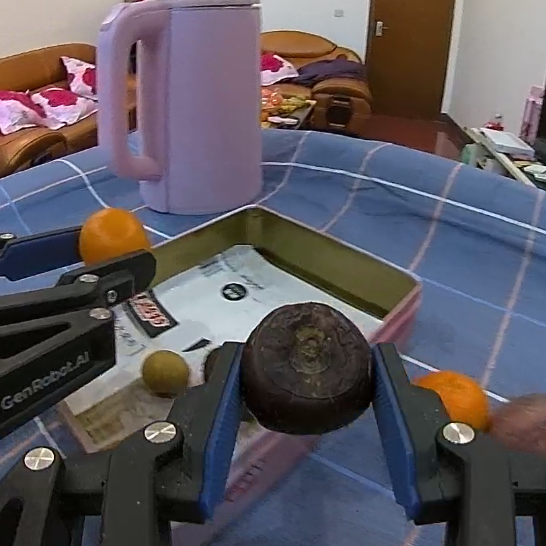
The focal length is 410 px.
Q: Considering only the dark brown fruit @ 308,365 and the orange @ 112,234, is the orange @ 112,234 in the background or the foreground?
A: the background
Q: To drag a cursor across this photo from the blurred reddish-brown fruit @ 534,421 to the orange @ 112,234, which way would you move the mouse, right or left?
A: left
Q: If the orange @ 112,234 were turned to face the dark brown fruit @ 308,365, would it be facing to the right or left in the photo?
A: right
Q: If a function returns true when its first argument is nearer the camera, does `check(the dark brown fruit @ 308,365, the small olive-brown fruit @ 165,372)` return true?
A: yes
Q: A tool is carried from the blurred reddish-brown fruit @ 534,421 straight over to the dark brown fruit @ 308,365. Does it head left or right in the picture?
A: left
Q: Within the frame, could more equal-width items be lined up side by side to the left of the small olive-brown fruit @ 165,372 than to its right?
A: no
